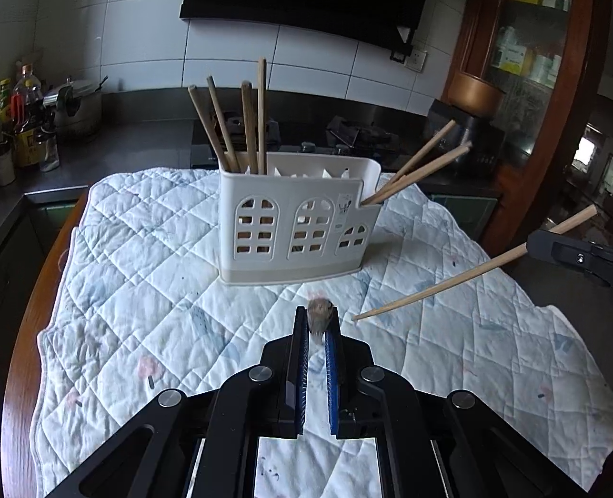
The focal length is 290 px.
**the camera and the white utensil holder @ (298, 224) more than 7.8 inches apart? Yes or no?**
yes

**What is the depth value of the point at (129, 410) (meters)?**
0.196

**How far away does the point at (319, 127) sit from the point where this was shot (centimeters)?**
104.6

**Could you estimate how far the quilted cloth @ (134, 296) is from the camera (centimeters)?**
29.6

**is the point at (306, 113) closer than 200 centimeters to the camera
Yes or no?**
yes

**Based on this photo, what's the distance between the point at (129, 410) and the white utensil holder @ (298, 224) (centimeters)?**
25.4

